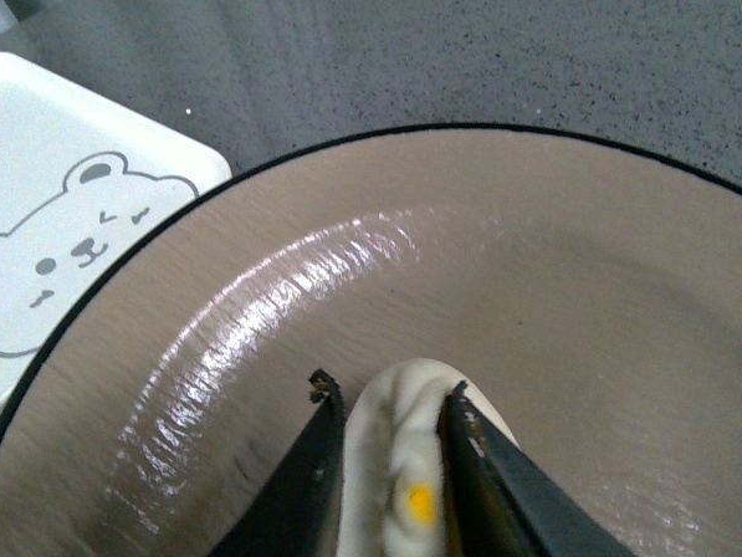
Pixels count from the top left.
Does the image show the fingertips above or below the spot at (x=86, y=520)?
The fingertips appear above the spot at (x=86, y=520) in the image.
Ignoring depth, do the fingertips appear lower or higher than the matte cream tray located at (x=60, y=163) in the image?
In the image, the fingertips appear lower than the matte cream tray located at (x=60, y=163).
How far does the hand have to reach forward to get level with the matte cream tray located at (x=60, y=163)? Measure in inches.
The matte cream tray located at (x=60, y=163): 8.1 in.
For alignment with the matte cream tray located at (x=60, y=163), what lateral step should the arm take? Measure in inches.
6.7 in to the left, approximately.
